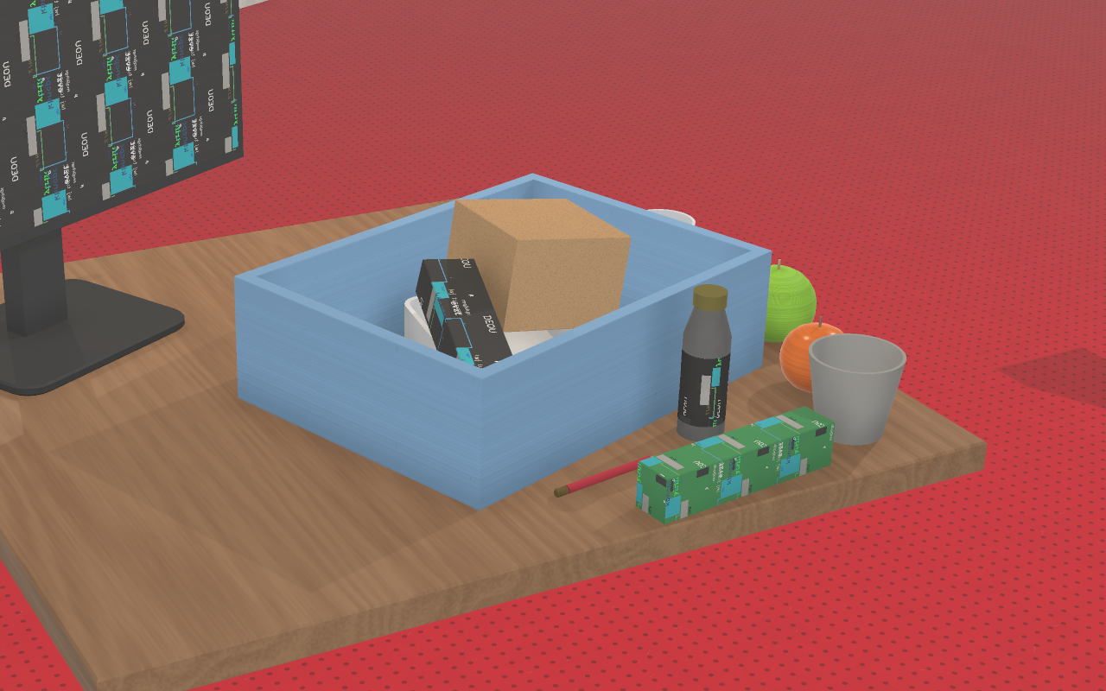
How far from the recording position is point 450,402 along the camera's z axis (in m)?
1.607

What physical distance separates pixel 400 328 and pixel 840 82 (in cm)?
324.9

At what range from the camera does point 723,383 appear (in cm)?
173.5

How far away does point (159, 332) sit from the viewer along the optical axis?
190.4cm

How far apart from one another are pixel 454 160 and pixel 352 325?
2698 millimetres

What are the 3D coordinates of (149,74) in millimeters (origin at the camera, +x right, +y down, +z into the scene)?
(-392, -264, 1921)

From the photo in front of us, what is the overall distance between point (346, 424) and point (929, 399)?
5.873 feet

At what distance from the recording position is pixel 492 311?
174.8cm

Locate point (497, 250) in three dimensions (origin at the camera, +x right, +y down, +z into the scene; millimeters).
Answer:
(-50, -86, 1786)

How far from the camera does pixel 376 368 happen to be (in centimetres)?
165.7

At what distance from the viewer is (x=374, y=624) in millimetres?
1491

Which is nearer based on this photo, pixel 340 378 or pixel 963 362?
pixel 340 378

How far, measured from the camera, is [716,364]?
172.1 cm

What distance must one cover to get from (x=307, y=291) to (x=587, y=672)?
89.8 cm

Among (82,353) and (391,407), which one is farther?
(82,353)

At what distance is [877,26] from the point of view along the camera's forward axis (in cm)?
549.9

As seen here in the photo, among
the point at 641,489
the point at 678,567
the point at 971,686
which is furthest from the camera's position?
the point at 678,567
